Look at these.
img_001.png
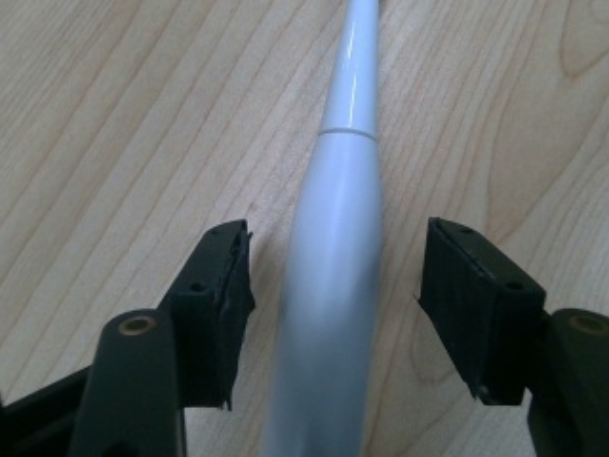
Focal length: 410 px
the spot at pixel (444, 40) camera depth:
127mm
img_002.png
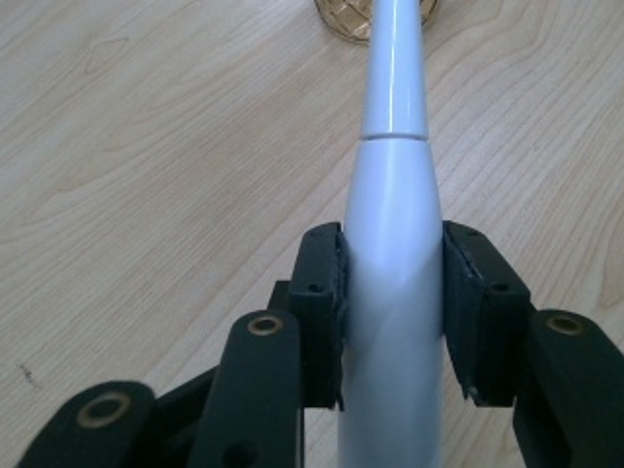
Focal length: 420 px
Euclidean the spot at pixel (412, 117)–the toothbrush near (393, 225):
23mm
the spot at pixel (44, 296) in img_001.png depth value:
123mm
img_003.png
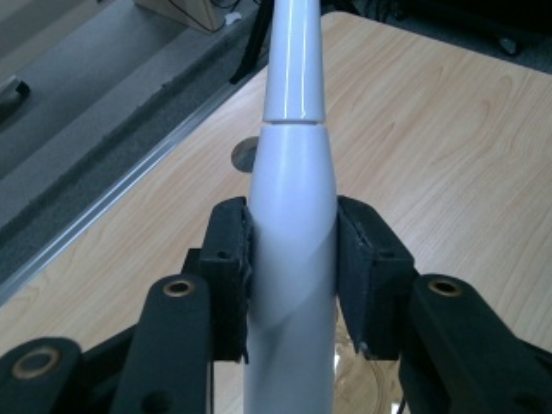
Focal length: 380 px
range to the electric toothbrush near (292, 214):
88mm
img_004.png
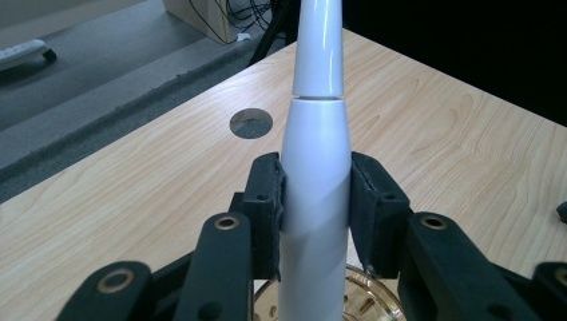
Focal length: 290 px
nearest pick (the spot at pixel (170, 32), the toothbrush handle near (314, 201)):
the toothbrush handle near (314, 201)
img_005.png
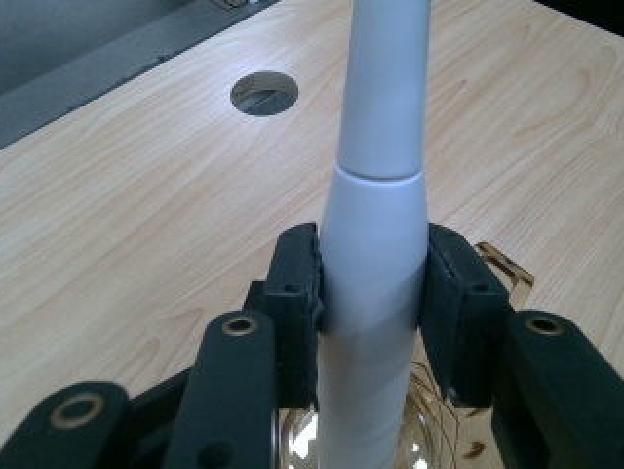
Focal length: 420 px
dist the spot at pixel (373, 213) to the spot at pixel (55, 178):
254mm
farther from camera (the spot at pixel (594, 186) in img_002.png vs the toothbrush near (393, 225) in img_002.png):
the spot at pixel (594, 186) in img_002.png
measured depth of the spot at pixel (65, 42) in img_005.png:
1362mm
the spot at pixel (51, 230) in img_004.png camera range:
249mm
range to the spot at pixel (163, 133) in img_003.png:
1315mm
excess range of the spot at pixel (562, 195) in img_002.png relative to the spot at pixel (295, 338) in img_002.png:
114mm
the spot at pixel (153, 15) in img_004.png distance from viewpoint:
1714mm
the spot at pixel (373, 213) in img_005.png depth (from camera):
83mm
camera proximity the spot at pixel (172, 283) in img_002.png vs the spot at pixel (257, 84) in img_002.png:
the spot at pixel (172, 283) in img_002.png
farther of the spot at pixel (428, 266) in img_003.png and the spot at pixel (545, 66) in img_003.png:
the spot at pixel (545, 66) in img_003.png
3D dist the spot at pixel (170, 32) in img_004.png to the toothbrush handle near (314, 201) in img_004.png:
1777mm
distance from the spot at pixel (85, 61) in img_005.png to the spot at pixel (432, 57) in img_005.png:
1320mm
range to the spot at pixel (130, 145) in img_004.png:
309mm
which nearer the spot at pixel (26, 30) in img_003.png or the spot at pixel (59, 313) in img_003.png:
the spot at pixel (59, 313) in img_003.png
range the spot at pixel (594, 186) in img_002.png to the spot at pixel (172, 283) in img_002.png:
198mm
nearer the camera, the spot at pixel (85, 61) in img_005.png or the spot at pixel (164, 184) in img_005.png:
the spot at pixel (164, 184) in img_005.png
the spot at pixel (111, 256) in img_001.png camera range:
124mm
